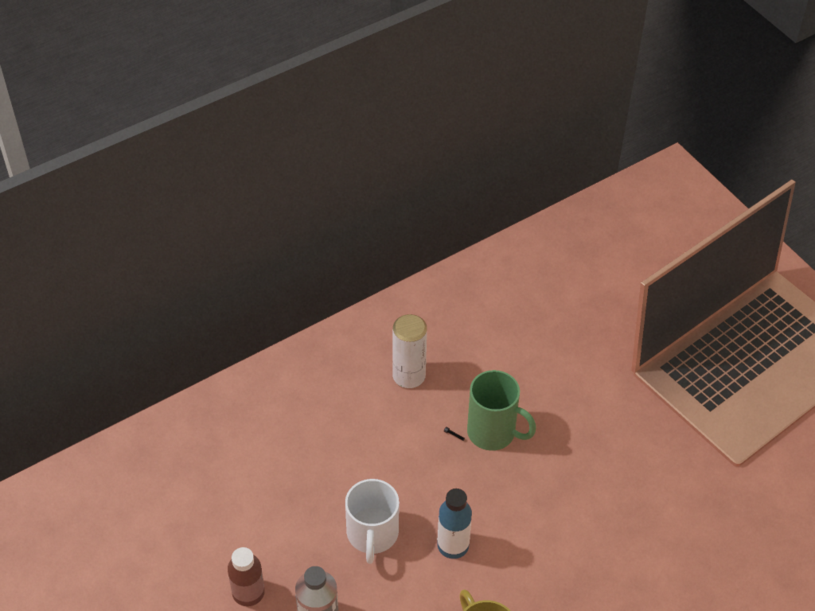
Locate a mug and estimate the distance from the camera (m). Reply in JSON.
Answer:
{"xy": [495, 422], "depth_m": 2.172}

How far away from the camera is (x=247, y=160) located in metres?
2.239

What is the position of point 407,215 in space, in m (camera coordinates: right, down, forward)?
(-0.001, -0.163, 2.588)

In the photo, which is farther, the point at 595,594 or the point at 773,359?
the point at 773,359

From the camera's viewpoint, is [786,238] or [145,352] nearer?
[145,352]

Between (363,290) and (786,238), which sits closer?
(363,290)

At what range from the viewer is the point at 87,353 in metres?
2.343

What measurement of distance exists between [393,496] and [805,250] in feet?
5.328

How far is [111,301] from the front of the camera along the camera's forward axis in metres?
2.287

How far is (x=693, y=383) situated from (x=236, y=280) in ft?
2.555

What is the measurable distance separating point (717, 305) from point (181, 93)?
1.772 meters

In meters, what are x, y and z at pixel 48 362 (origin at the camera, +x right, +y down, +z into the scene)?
(-0.575, 0.091, 2.303)

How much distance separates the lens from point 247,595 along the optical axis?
203.9cm

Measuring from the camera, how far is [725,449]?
222.4cm

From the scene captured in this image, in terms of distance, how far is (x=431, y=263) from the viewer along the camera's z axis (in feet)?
9.007

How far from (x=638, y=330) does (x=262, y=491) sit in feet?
2.078

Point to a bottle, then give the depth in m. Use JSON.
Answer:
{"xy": [316, 591], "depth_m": 1.965}

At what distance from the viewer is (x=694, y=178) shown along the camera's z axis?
2.595m

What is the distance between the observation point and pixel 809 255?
3.343m
